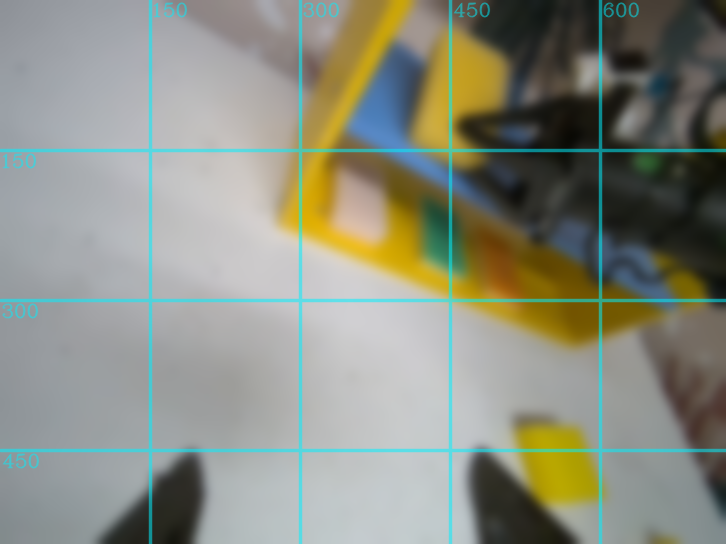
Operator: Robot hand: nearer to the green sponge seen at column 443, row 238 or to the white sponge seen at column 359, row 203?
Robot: It's the white sponge.
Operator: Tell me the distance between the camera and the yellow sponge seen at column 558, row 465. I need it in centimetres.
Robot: 34.6 centimeters.
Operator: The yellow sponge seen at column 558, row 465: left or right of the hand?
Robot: My answer: right.
